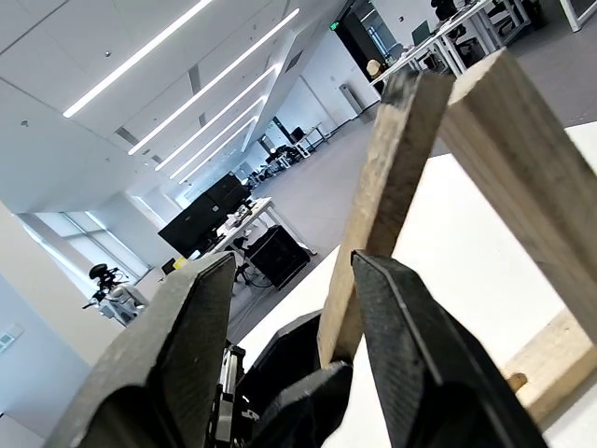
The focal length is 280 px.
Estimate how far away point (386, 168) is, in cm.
8.9
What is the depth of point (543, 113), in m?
0.097
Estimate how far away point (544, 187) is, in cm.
9.6
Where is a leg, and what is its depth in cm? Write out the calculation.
Location: (379, 206)
Endpoints: (330, 361), (423, 72)
Apparent span = √((423 - 330)² + (361 - 72)²) = 304 px
Actual span ≈ 10.4 cm
Distance from the camera = focal length × actual span / apparent span = 280 × 10.4 / 304 = 9.6 cm
